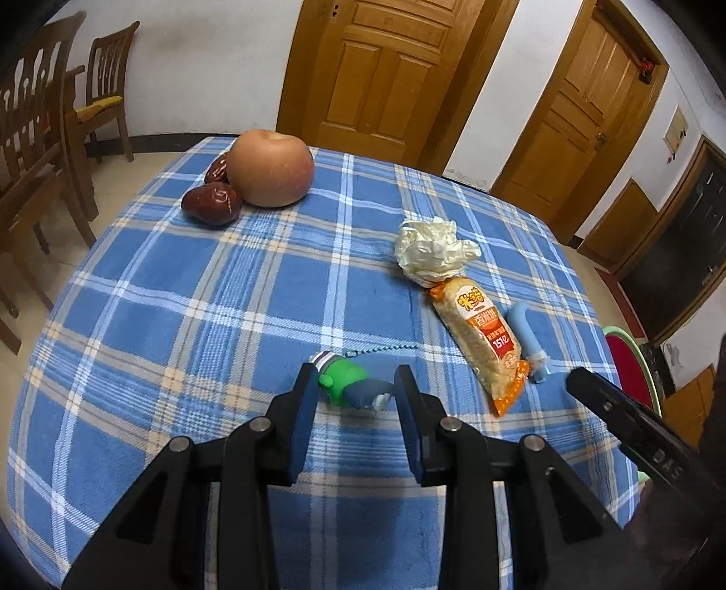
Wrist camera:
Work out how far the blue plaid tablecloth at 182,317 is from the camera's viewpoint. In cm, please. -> 14.3
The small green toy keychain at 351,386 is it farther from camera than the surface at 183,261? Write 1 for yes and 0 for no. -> 0
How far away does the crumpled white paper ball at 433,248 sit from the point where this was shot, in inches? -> 6.7
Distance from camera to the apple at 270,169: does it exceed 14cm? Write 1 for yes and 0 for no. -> 1
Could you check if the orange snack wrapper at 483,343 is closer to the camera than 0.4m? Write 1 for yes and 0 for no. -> 1
